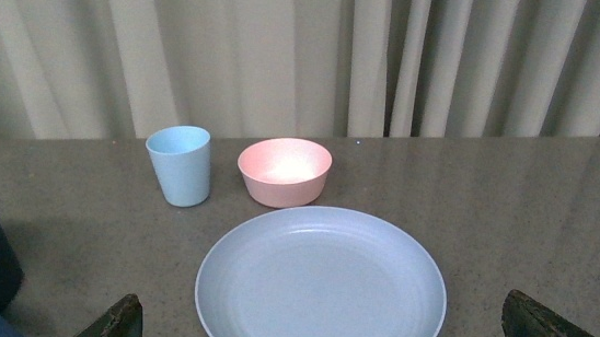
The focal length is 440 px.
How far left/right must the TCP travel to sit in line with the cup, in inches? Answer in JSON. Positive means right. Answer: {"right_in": -4.7}
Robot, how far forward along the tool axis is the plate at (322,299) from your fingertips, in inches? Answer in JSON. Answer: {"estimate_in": 9.1}
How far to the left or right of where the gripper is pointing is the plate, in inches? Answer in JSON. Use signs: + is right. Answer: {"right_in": 1.0}
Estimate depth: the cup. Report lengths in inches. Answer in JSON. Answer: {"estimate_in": 20.2}
